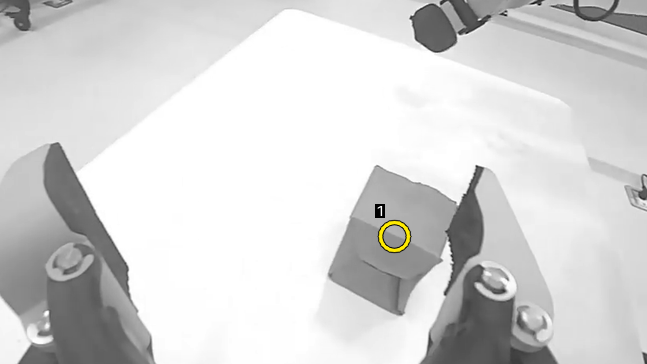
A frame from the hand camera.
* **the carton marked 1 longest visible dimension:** 11.6cm
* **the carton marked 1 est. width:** 7.3cm
